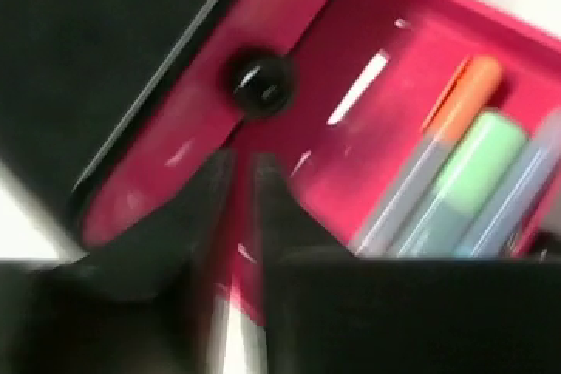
The span of the black round knob seen at x=260, y=74 from edge to edge is 2.6 cm.
In the depth comparison of the marker seen at x=476, y=79 and the black round knob seen at x=260, y=74, the closer one is the black round knob.
